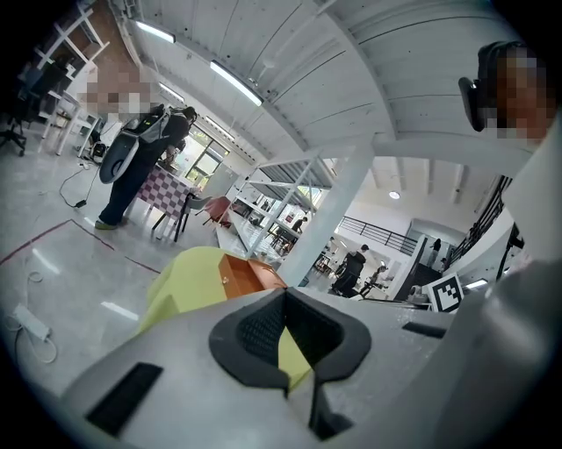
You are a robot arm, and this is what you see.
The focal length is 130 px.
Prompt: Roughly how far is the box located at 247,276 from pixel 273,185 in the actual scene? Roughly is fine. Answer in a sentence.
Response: Pixel 273,185 lies at a distance from the box located at 247,276 of about 155cm.

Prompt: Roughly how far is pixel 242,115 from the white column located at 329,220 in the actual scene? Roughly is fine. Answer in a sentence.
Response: The white column located at 329,220 lies at a distance from pixel 242,115 of about 376cm.

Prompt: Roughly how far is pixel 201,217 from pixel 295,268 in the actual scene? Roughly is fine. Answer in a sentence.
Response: Pixel 295,268 lies at a distance from pixel 201,217 of about 290cm.

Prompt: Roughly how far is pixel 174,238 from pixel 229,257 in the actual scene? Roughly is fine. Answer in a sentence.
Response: Pixel 229,257 lies at a distance from pixel 174,238 of about 164cm.

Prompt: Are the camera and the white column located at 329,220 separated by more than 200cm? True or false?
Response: false

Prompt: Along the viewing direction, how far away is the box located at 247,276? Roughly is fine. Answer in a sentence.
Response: The distance between the lens and the box located at 247,276 is 53cm.

